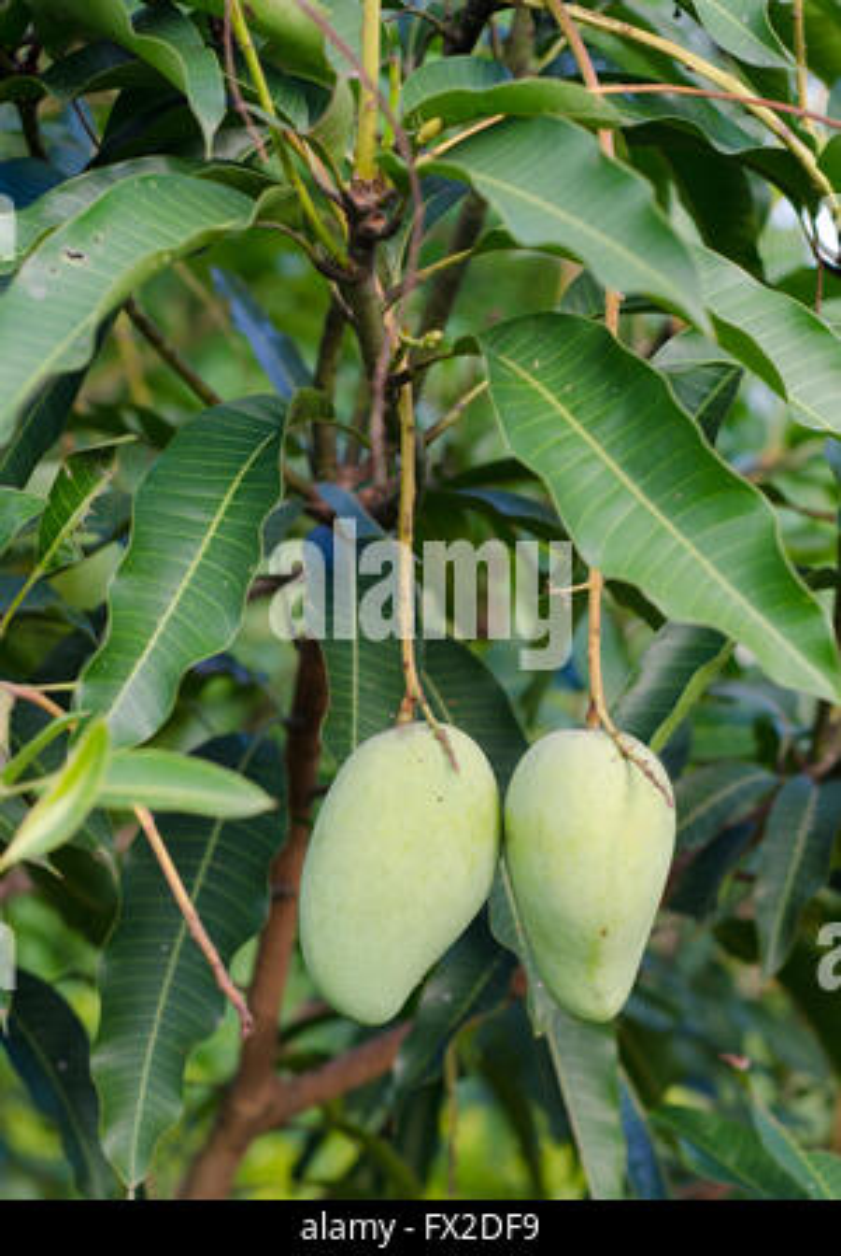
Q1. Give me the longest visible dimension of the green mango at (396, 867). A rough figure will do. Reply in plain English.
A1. 11 cm or so.

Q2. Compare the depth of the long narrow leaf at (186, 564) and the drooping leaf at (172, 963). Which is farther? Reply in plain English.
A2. My answer is the drooping leaf.

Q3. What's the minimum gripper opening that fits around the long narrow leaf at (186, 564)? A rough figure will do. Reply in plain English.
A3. It's about 5 cm across.

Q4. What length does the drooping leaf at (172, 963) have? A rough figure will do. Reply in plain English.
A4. That's around 20 cm.

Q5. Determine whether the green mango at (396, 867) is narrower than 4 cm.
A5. no

